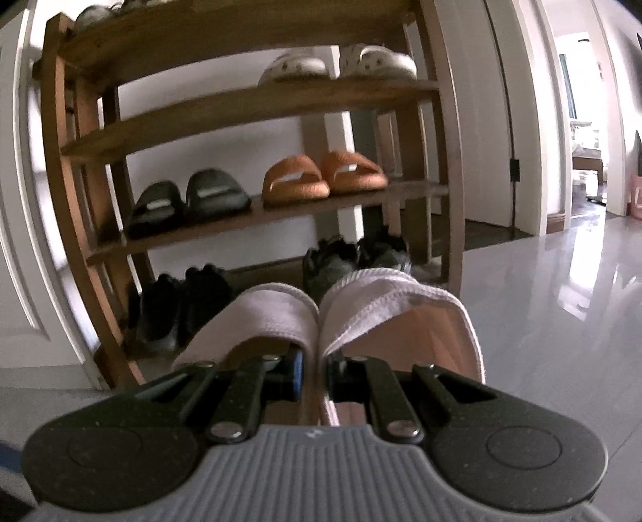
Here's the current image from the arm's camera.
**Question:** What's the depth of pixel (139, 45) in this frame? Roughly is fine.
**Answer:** Approximately 14 inches.

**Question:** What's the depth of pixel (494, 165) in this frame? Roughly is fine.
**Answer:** Approximately 45 inches.

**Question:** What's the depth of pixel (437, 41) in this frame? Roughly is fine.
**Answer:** Approximately 17 inches.

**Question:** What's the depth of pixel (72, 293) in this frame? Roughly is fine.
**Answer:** Approximately 17 inches.

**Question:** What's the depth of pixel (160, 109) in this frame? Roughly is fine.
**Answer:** Approximately 14 inches.

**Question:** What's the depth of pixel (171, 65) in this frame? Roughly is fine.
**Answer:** Approximately 20 inches.

